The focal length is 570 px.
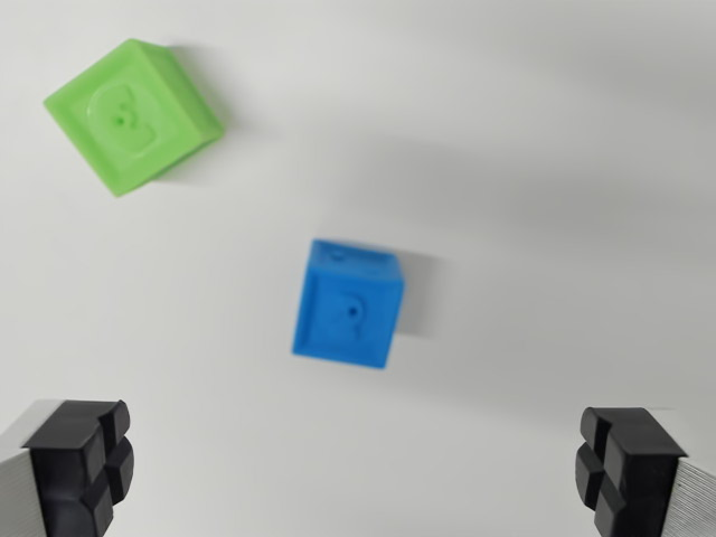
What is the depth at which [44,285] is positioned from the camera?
34.9cm

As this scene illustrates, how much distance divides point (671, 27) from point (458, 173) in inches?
5.49

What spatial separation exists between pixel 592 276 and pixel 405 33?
185mm

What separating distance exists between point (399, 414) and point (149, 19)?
280mm

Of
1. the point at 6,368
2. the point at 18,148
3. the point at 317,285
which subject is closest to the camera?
the point at 317,285

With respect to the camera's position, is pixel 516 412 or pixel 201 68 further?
pixel 516 412

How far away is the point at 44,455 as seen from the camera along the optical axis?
0.294 ft

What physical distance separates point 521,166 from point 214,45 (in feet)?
0.61

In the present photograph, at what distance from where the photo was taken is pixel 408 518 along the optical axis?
0.40 meters

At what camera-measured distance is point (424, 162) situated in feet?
1.09

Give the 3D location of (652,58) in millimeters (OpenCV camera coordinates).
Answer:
(160, -118, 319)

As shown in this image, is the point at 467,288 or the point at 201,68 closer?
the point at 201,68

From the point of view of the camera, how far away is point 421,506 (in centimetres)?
40.0

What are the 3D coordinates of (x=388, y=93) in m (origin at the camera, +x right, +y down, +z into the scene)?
(0.012, -0.100, 0.322)

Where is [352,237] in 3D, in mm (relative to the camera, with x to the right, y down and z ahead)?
(-8, -20, 345)

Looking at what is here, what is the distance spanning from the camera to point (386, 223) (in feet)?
1.12

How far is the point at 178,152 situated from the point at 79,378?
18.1 cm

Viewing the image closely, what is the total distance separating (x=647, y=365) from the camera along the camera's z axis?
1.223 ft

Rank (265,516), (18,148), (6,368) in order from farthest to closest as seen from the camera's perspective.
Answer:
(265,516)
(6,368)
(18,148)

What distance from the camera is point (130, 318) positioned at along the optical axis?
14.03 inches

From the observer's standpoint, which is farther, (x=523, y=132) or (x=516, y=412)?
(x=516, y=412)

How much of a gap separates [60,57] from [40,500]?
0.29 metres

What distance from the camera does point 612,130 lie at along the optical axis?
0.33 m
